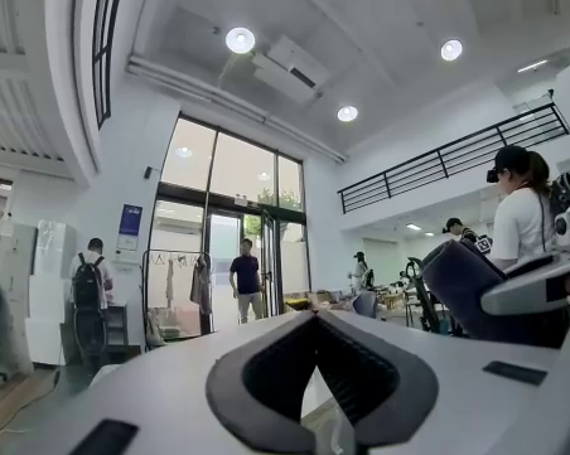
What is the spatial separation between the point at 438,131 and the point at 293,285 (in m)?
4.977

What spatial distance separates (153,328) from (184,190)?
2201mm

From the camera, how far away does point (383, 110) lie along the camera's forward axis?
4432 millimetres

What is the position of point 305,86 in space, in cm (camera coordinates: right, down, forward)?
(36.5, -299.7, 343.5)

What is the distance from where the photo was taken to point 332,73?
3.692 meters

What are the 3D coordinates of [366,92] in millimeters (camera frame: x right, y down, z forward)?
(2049, -3571, 4031)

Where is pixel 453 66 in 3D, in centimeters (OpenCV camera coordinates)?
(401.1, -401.9, 266.0)

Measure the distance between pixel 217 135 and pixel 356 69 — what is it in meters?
3.613

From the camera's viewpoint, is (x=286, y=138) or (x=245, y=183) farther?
(x=286, y=138)

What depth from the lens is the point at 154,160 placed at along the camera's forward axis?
9.032 ft

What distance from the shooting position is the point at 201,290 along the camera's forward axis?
2624 millimetres

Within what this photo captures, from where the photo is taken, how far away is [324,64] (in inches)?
137.64

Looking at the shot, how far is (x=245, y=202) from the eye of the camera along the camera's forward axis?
12.676ft

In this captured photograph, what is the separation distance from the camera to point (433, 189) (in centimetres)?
332.2

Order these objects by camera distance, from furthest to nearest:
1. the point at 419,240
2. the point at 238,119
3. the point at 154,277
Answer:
the point at 419,240, the point at 238,119, the point at 154,277

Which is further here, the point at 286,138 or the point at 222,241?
the point at 286,138

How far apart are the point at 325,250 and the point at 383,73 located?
15.171ft

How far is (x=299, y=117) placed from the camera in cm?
490.0

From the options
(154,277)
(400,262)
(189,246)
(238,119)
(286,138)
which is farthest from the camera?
(400,262)

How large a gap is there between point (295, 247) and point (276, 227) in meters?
0.684

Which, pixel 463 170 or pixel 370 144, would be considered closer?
pixel 463 170

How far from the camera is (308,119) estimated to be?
505.1 centimetres

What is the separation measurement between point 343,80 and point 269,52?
206.8 cm
